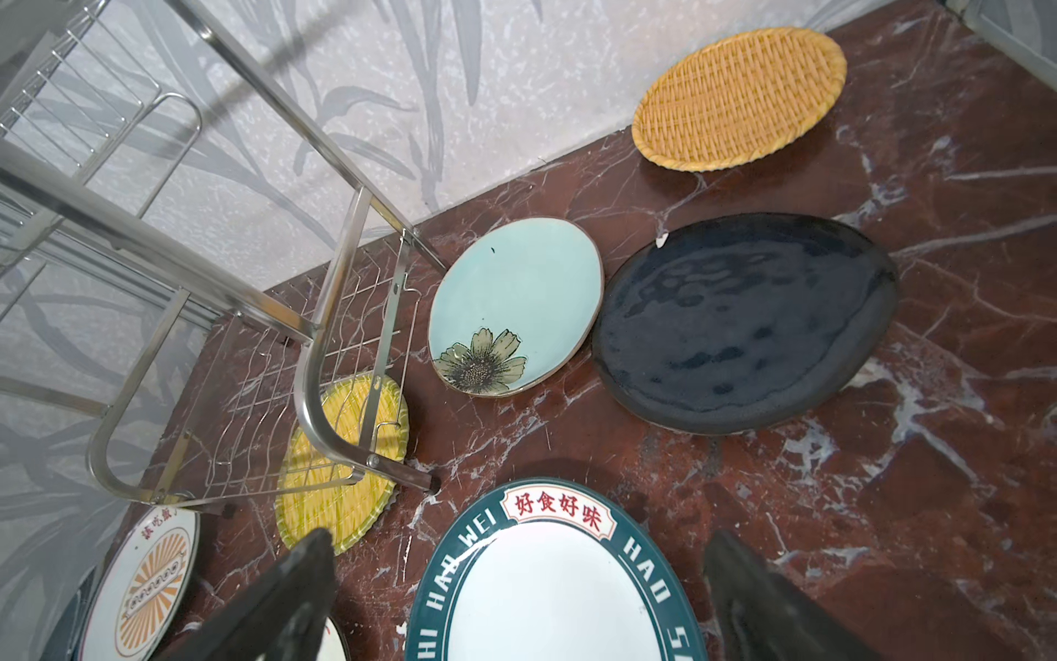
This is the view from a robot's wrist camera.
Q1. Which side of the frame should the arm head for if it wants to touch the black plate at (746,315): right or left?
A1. Right

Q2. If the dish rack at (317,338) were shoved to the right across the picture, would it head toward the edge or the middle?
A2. The middle

